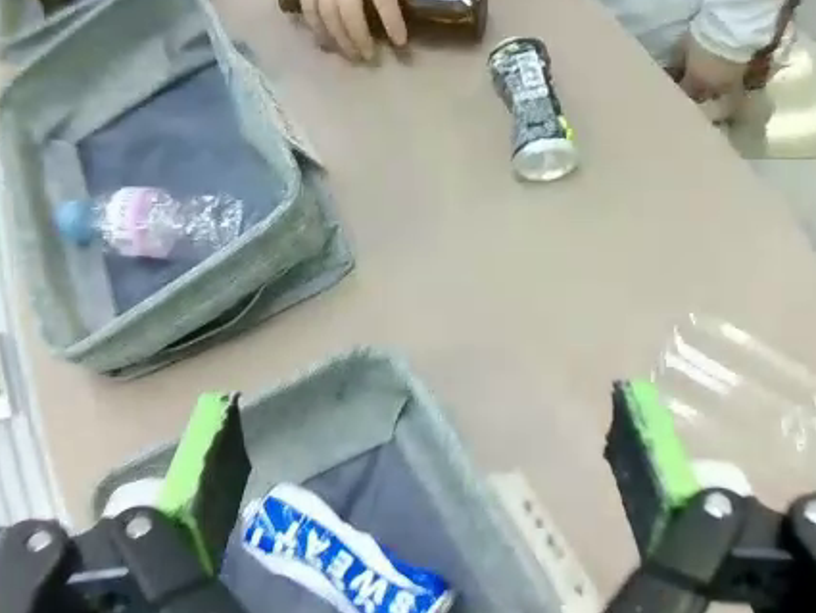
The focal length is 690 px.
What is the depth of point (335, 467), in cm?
43.7
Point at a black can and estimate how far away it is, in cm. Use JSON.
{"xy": [542, 143], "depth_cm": 49.7}
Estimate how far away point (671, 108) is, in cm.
55.6
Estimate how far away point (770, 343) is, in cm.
44.8
